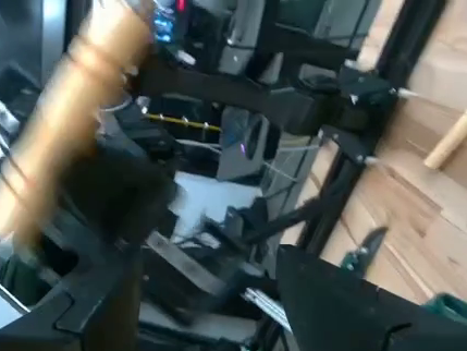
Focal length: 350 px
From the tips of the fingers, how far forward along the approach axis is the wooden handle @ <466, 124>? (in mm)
About 288mm.
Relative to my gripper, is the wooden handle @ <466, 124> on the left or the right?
Right.
